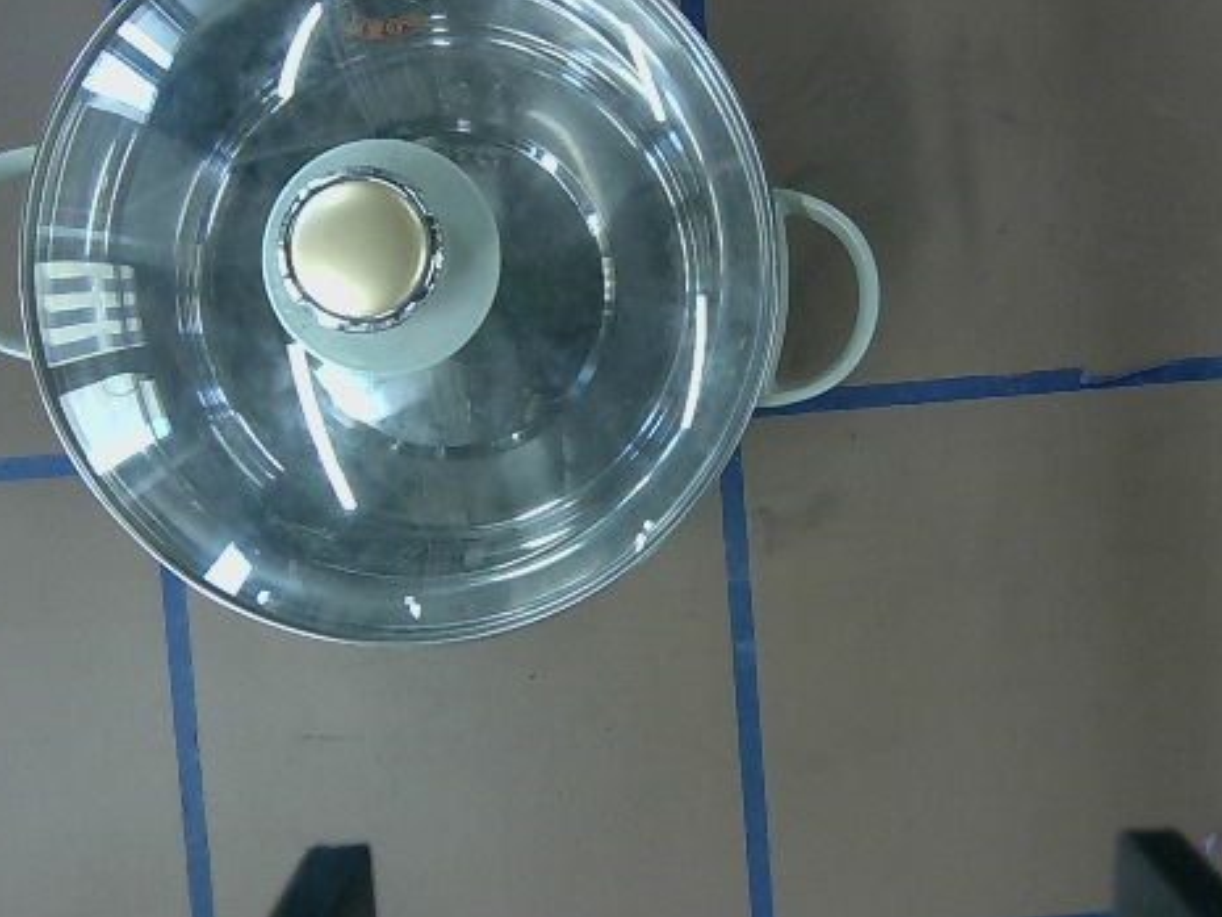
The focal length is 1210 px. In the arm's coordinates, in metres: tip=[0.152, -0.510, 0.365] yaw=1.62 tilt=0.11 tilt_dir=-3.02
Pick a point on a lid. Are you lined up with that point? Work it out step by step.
Lid: at (403, 287)
Going straight down, the gripper lands at: (684, 562)
Offset right in the image ≈ -0.077 m
Offset up in the image ≈ 0.097 m
Image right, in the arm's axes = (cos(yaw), sin(yaw)) = (cos(1.62), sin(1.62)) = (-0.049, 0.999)
Image up, in the arm's axes = (-sin(yaw), cos(yaw)) = (-0.999, -0.049)
Move = offset right × image right + offset up × image up = -0.077 × (-0.049, 0.999) + 0.097 × (-0.999, -0.049) = (-0.093, -0.082) m
Goal = tip + move = (0.152, -0.510) + (-0.093, -0.082) = (0.059, -0.592) m
Length of the move = √((-0.093)² + (-0.082)²) = 0.124 m
Lined up (within 0.02 m)? 0.124 ≥ 0.02, so no
